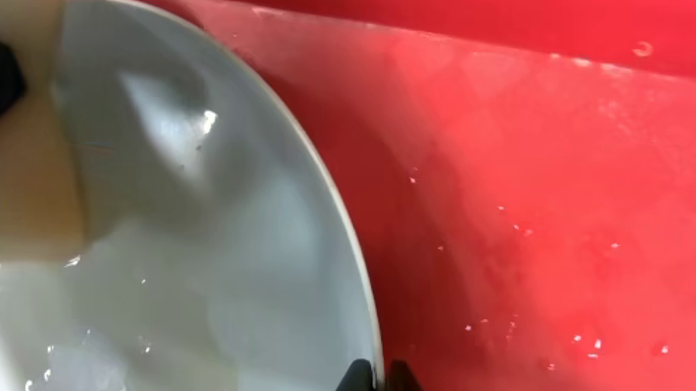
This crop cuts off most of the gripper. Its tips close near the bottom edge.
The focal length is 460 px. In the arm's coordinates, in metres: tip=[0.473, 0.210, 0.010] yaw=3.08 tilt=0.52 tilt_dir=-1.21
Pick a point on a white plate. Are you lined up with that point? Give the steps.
White plate: at (210, 304)
Spot straight below the gripper: (393, 361)
Offset right in the picture ≈ -0.047 m
Offset up in the picture ≈ 0.012 m
Picture right, in the arm's axes = (cos(yaw), sin(yaw)) = (cos(3.08), sin(3.08)) = (-0.998, 0.062)
Picture up, in the arm's axes = (-sin(yaw), cos(yaw)) = (-0.062, -0.998)
Move = offset right × picture right + offset up × picture up = -0.047 × (-0.998, 0.062) + 0.012 × (-0.062, -0.998) = (0.046, -0.015) m
New position = tip + move = (0.473, 0.210) + (0.046, -0.015) = (0.519, 0.195) m
Length of the move = √(0.046² + (-0.015)²) = 0.048 m
Lined up (within 0.02 m)? 0.048 ≥ 0.02, so no
